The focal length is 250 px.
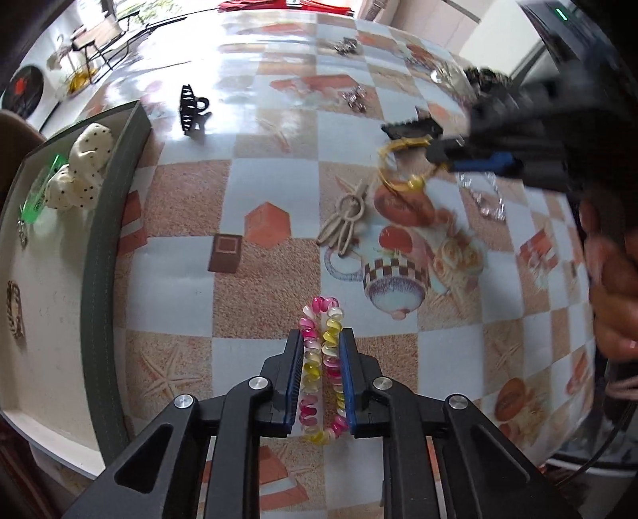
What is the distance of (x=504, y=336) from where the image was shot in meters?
0.168

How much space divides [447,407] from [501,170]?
150 mm

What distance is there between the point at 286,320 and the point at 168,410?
92 millimetres

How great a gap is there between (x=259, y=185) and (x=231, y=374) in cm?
12.5

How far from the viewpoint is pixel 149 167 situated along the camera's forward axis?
0.151m

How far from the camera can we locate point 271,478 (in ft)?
0.377

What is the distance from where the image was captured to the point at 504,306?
6.89 inches

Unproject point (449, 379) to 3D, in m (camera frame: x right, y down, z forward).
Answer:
(0.093, 0.078, 0.151)

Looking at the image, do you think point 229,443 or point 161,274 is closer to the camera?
point 229,443

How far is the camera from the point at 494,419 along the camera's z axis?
14.8 cm

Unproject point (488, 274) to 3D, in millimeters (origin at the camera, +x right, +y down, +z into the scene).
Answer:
(145, 2, 178)

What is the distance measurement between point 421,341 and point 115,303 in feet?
0.703

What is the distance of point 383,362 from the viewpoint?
0.480ft

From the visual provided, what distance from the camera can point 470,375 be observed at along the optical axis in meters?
0.154

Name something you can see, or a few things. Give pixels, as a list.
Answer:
- pink-and-yellow spiral hair tie [322,367]
- grey tray [100,248]

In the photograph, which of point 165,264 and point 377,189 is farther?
point 377,189

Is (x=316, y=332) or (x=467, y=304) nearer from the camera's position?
(x=316, y=332)

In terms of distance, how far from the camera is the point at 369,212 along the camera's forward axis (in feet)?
0.558
